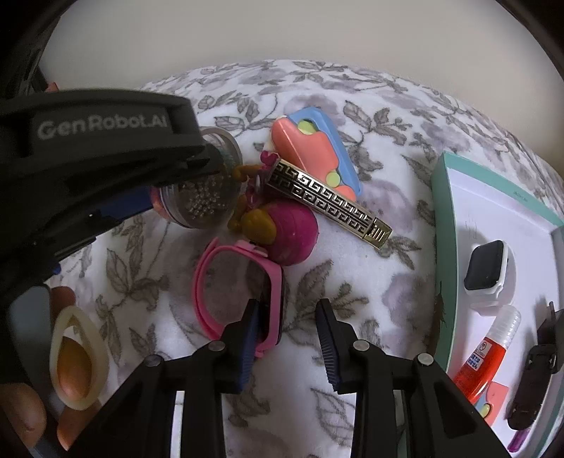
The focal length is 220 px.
(1) If I'm looking through this camera, how far away is the teal box @ (444, 218)?
Solution: about 11.9cm
(2) What's the distance to the point at (264, 281) from the camera position?
Solution: about 13.3cm
(3) How far does the point at (264, 281) sit from the teal box @ (444, 218)?
Solution: about 13.0cm
(4) Checking: how far is the point at (191, 167) from my camera right now?
Solution: about 9.8cm
(5) quick q: the point at (218, 73) farther from cam than the point at (381, 381)?
Solution: yes
(6) At what distance from the camera does the point at (295, 114) appear?
Solution: about 11.5cm
